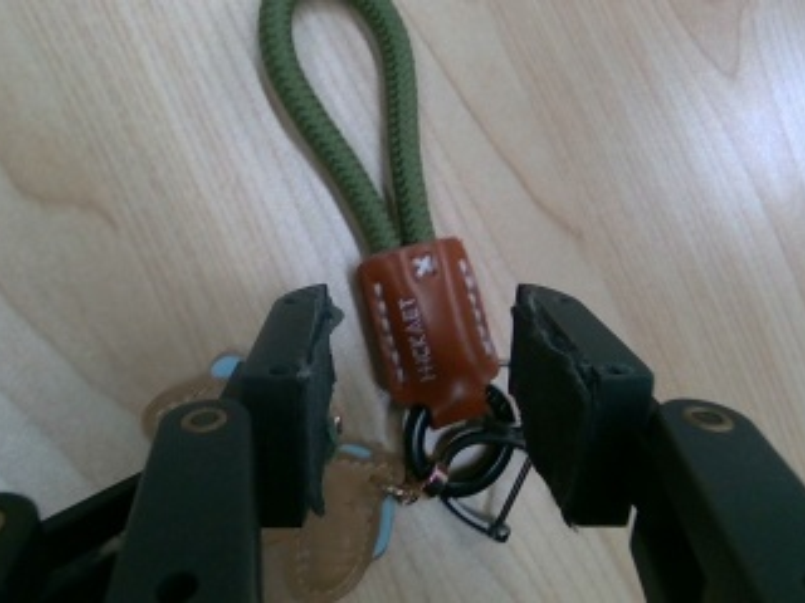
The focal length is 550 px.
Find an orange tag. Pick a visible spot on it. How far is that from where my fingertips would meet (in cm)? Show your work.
Where the fingertips would meet: at (421, 332), depth ≈ 11.2 cm
Orange tag: at (418, 280), depth ≈ 11.3 cm
Forward = object depth - fingertip depth = 11.3 - 11.2 = 0.1 cm
Right of the fingertips ≈ -0.1 cm
Down from the fingertips ≈ -1.1 cm
Straight-line distance = √(forward² + right² + down²) = √(0.1² + (-0.1)² + (-1.1)²) = 1.1 cm
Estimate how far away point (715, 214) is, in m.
0.14
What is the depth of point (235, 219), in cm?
11.7
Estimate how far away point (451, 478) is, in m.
0.12
